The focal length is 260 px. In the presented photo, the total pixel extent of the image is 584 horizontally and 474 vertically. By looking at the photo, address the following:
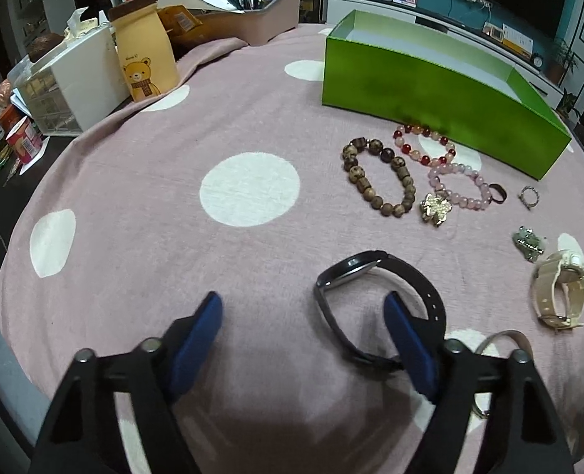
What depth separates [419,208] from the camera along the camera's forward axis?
16.7 cm

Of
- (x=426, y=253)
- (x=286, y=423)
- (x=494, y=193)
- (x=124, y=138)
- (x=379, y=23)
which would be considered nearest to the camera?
(x=286, y=423)

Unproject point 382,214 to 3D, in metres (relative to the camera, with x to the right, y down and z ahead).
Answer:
(0.061, -0.015, 0.165)

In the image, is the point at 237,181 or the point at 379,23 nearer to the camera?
the point at 237,181

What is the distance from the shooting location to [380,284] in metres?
0.140

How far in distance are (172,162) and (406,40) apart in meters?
0.368

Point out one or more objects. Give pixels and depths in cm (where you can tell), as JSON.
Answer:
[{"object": "black watch", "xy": [378, 302]}, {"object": "gold brooch", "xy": [435, 208], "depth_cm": 15.6}, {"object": "green charm", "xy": [528, 244]}, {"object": "brown bead bracelet", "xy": [378, 177]}, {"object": "open green box", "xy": [435, 88], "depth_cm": 16.9}, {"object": "white drawer box", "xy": [73, 84]}]

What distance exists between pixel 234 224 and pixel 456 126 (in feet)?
0.718

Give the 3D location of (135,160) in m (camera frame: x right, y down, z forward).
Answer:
(-0.144, -0.068, 0.194)

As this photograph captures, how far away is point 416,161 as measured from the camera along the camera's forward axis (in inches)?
7.55

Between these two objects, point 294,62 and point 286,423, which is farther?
point 294,62

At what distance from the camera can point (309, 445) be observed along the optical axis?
9.7 cm

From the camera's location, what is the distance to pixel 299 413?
0.349ft

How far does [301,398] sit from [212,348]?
2.09 inches

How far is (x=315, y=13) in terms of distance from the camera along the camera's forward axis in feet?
4.311

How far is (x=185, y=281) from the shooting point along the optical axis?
141 mm

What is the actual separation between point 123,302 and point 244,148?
147 millimetres

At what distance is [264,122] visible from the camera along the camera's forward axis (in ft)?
0.700
